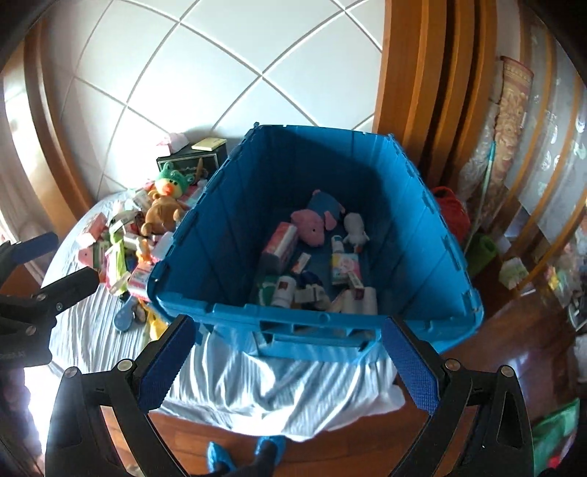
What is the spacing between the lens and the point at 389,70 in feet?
1.65

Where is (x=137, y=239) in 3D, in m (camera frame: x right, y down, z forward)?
(-0.391, -0.026, 0.491)

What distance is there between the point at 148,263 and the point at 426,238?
61.8 cm

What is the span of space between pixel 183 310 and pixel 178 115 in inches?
32.91

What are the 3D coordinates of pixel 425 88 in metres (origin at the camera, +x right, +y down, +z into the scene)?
(0.438, -0.517, 0.495)

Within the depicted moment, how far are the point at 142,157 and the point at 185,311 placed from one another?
96.5cm

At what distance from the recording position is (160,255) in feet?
1.63

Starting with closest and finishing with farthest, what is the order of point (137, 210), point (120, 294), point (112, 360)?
point (112, 360)
point (120, 294)
point (137, 210)

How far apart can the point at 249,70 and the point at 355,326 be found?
2.747 feet

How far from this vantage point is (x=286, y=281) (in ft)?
1.60

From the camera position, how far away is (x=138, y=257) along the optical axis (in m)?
0.50

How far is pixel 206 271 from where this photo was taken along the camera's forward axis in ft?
1.16

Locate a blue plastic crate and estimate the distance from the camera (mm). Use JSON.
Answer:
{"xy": [190, 234], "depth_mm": 307}

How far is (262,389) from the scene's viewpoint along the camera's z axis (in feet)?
1.28

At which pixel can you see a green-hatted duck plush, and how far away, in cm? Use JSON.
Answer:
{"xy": [170, 184], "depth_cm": 66.5}

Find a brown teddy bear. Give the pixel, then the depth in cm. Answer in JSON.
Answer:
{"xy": [159, 212], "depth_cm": 56.3}

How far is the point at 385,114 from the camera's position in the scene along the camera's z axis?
0.62 metres

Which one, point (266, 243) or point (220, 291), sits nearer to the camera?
point (220, 291)

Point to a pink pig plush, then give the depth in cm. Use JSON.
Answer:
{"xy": [309, 226], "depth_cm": 60.7}

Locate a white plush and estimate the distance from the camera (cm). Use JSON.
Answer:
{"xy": [354, 228], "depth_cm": 61.8}

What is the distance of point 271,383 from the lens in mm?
396

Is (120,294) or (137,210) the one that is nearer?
(120,294)
